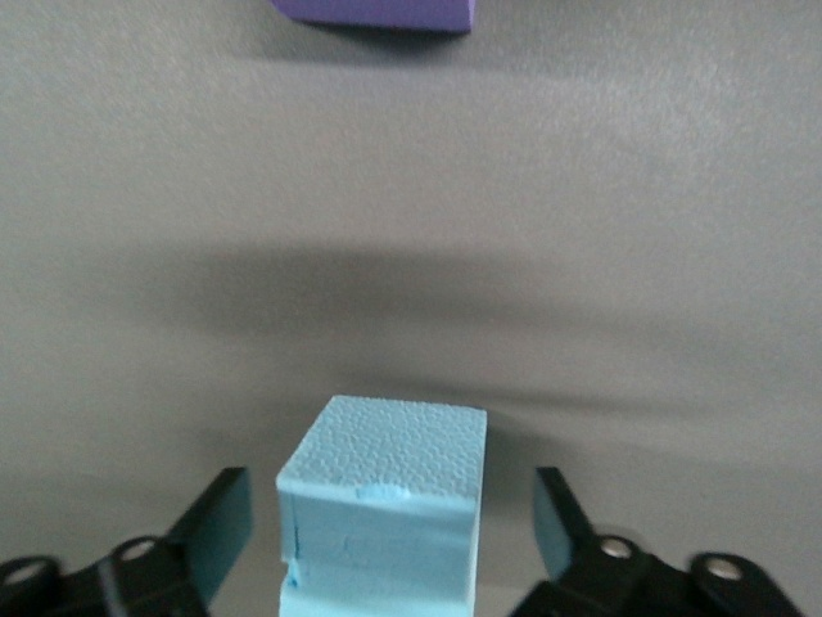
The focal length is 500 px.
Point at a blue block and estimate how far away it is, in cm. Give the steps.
Position in the image: (380, 485)
Endpoints: (281, 504), (478, 518)
Size in pixels = sqrt((478 - 281)**2 + (518 - 504)**2) = 197 px
Physical size ~ 5.1 cm
Depth = focal length * physical size / size in pixels = 500 * 5.1 / 197 = 12.9 cm
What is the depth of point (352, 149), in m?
0.167
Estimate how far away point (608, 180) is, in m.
0.159
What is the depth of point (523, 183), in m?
0.163
